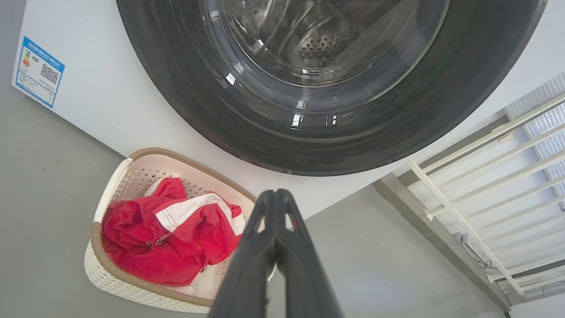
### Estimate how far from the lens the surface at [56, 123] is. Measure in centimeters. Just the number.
42.5

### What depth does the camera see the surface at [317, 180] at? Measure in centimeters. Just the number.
50.1

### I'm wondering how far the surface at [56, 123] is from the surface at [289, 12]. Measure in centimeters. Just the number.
42.8

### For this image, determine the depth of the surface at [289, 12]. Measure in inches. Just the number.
15.5

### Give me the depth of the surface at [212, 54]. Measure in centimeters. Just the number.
40.2

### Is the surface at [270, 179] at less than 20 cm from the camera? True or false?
False.

